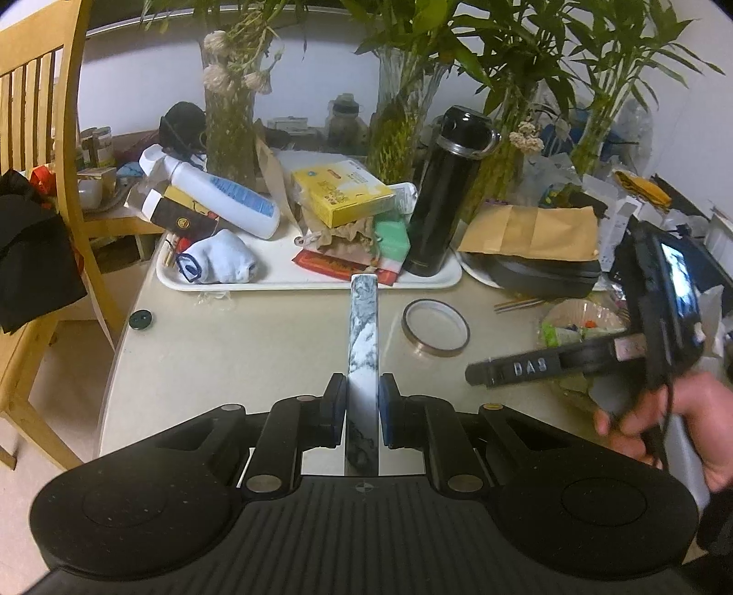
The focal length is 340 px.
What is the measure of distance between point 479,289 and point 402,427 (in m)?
0.431

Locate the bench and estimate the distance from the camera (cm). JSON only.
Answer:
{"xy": [238, 348], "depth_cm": 34.5}

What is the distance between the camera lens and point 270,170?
1.422ft

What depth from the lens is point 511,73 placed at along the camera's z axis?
1.465 feet

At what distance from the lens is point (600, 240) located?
21.90 inches

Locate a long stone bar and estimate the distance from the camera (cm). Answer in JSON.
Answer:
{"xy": [363, 330], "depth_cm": 16.8}

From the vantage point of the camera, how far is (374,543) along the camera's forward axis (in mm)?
46

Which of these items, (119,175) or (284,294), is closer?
(284,294)

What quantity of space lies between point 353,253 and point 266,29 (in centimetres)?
29.0

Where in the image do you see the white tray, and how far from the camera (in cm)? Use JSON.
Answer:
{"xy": [284, 279], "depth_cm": 42.7}

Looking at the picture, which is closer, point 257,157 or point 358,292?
point 358,292

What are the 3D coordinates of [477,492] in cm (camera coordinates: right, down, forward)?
(2.2, 3.6, 5.6)

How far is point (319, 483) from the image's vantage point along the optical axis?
0.200 feet

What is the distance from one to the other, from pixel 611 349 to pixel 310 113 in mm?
935

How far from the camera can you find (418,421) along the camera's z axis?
10.0 cm

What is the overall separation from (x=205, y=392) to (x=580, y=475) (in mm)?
322

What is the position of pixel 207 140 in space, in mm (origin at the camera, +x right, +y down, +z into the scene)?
(-233, -245, 426)

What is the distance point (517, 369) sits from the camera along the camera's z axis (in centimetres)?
20.8

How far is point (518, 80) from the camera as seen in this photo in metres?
0.449

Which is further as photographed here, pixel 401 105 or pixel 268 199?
pixel 268 199
